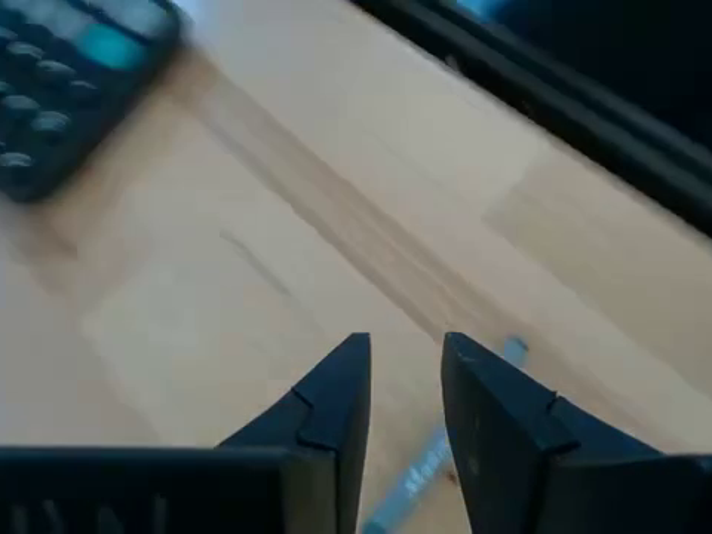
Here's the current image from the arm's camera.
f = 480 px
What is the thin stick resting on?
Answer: The thin stick is on the wooden surface.
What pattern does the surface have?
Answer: Wood grain
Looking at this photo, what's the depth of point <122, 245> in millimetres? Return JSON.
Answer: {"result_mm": 217}
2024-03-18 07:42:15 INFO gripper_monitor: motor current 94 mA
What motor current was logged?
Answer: The logged motor current was 94 mA.
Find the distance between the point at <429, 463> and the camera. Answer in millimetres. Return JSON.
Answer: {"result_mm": 165}
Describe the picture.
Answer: A dark two-fingered gripper is above a light wooden surface with a thin blue-grey stick, a dark object with rows of buttons and a black edge at the upper right.
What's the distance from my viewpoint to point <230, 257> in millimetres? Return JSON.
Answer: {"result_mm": 206}
